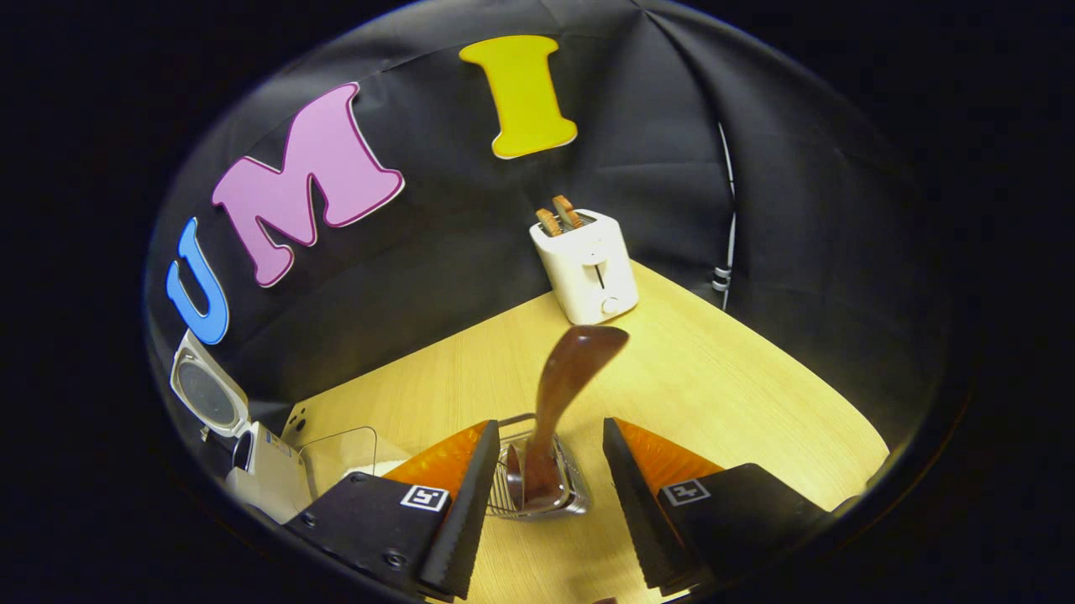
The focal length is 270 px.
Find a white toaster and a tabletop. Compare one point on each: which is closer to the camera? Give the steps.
White toaster: pixel (588, 264), depth ≈ 34.0 cm
Tabletop: pixel (756, 403), depth ≈ 19.9 cm
Depths: 19.9 < 34.0
Closer to the camera: tabletop
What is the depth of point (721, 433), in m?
0.195
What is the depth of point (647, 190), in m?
0.450
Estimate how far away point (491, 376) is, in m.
0.413
